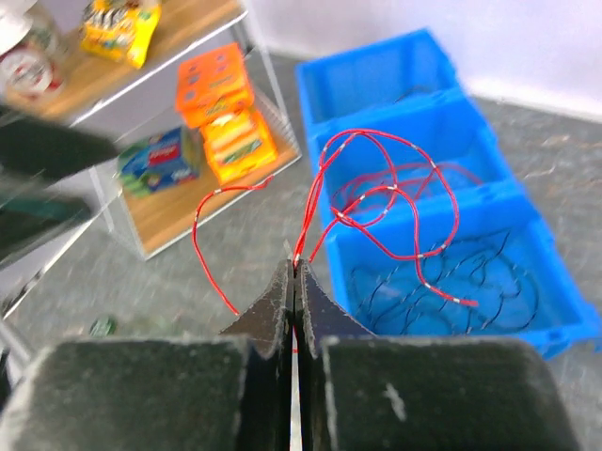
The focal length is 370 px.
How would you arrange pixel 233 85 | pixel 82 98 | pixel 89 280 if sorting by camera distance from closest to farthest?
pixel 82 98 < pixel 233 85 < pixel 89 280

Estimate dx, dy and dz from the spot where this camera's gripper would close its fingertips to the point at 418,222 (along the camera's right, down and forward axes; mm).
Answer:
(124, -22, 228)

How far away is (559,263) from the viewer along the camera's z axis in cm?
37.4

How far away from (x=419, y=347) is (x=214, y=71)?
576 mm

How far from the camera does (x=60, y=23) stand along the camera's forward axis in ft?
1.614

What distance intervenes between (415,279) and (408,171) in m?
0.172

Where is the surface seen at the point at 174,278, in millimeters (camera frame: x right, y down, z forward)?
(-185, 78, 544)

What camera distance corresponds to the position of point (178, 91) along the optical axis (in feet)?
1.752

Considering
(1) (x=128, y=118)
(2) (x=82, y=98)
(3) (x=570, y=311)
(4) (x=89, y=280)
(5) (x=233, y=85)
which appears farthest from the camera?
(1) (x=128, y=118)

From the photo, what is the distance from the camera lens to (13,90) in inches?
15.90

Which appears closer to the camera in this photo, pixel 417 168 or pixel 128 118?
pixel 417 168

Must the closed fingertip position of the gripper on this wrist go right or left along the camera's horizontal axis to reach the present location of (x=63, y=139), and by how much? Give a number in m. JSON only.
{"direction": "left", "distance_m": 0.148}

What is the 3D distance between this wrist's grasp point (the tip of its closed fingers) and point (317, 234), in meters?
0.375

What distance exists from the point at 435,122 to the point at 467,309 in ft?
0.775

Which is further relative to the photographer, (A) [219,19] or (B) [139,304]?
(B) [139,304]

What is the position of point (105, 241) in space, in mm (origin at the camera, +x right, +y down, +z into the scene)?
(-327, 27, 617)

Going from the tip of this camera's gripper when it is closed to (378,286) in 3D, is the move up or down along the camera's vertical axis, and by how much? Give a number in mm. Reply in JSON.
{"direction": "down", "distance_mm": 55}

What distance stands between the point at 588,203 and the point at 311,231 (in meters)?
0.353

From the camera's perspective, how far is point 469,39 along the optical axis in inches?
21.99

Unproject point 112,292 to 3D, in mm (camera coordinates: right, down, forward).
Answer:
(-286, 102, 558)

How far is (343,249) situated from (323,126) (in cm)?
17.1

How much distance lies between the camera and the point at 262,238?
0.544 m

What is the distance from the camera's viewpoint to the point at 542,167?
0.495 meters

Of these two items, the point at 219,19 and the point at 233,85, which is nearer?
the point at 219,19

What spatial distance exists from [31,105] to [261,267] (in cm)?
33.1

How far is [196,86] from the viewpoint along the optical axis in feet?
1.733

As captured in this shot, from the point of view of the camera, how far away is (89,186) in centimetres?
67.0
